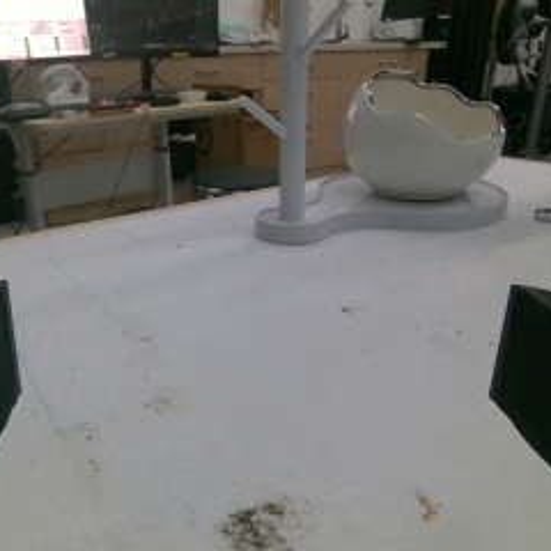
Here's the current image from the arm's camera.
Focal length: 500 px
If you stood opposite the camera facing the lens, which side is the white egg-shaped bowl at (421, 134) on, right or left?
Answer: left
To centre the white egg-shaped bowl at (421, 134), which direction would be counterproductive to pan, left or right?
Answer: left
